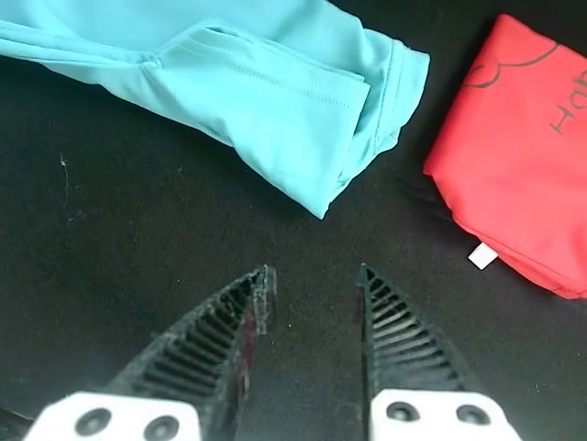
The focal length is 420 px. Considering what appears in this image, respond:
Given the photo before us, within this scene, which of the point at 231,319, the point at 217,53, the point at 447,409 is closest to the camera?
the point at 447,409

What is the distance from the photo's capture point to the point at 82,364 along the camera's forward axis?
0.275 meters

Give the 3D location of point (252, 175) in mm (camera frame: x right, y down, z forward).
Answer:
(-24, -27, 281)

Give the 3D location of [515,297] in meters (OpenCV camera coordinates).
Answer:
(0.170, 0.062, 0.314)

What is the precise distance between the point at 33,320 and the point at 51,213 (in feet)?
0.229

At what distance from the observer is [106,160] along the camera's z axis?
0.268 m

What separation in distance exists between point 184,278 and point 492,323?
22.8cm

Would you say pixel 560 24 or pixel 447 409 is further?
pixel 560 24

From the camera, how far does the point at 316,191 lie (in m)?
0.257

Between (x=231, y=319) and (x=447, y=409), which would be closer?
(x=447, y=409)

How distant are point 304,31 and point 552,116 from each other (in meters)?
0.176

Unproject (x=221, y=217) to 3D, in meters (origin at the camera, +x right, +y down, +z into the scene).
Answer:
(-0.045, 0.002, 0.280)

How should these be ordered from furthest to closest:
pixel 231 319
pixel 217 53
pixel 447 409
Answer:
pixel 217 53, pixel 231 319, pixel 447 409

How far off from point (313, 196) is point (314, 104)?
0.189ft

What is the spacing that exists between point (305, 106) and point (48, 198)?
0.173m

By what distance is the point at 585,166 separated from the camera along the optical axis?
11.25 inches

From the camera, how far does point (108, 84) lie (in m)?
0.251

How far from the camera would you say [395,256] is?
11.78 inches

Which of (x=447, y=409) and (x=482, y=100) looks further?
(x=482, y=100)

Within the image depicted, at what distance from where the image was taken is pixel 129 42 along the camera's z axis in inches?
10.36

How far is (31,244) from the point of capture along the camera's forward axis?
26.6 cm

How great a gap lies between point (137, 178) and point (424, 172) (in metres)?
0.191

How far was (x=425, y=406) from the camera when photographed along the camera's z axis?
77 mm
